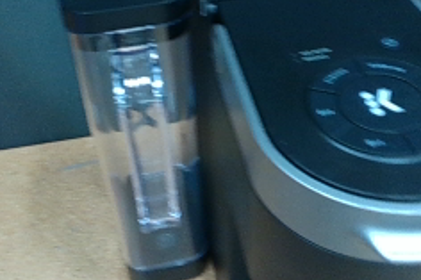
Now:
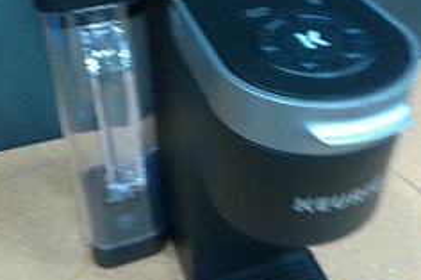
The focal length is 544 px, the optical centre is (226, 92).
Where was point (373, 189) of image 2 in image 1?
out of view
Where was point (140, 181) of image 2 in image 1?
[173, 216]
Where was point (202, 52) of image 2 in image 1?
[241, 107]
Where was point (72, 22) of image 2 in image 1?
[104, 43]
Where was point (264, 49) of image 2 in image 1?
[318, 112]
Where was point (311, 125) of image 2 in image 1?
[369, 231]
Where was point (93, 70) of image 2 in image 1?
[121, 101]
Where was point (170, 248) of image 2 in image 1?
[210, 272]
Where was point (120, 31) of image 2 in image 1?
[156, 57]
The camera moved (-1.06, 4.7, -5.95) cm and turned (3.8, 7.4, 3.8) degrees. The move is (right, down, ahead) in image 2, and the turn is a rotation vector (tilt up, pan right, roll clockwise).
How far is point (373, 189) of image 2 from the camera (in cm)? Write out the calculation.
Same point in image 1: out of view, so can't triangulate
Depth by eye ≈ 32.1 cm
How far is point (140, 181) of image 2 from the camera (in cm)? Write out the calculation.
Same point in image 1: (173, 216)
Lens distortion: small
Corrected for the turn = (173, 216) rotated by (-3.8, -7.4, -3.8) degrees = (109, 263)
Shift in y = 263 - 181 = 82 px
Pixels from centre = 263 - 92 = 171 px
Depth = (focal length × move down - pixels from centre × move ahead) / shift = (544 × 4.7 - 171 × (-5.95)) / 82 = (2556.8 - (-1017.45)) / 82 = 3574.25 / 82 = 43.6 cm
